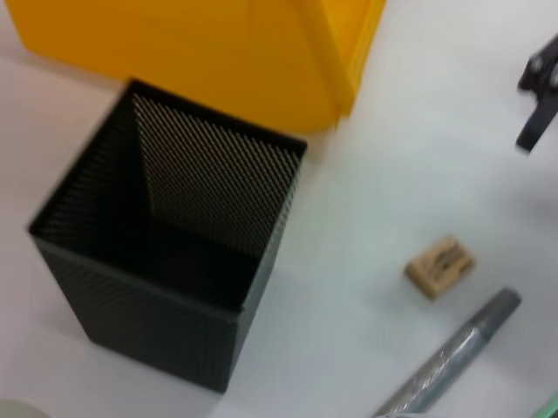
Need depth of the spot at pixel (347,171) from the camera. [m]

0.330 m

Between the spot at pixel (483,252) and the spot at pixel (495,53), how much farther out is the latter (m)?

0.085 m

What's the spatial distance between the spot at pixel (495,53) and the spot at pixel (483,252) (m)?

0.169 m

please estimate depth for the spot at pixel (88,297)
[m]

0.198 m

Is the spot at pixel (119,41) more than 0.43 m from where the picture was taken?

No

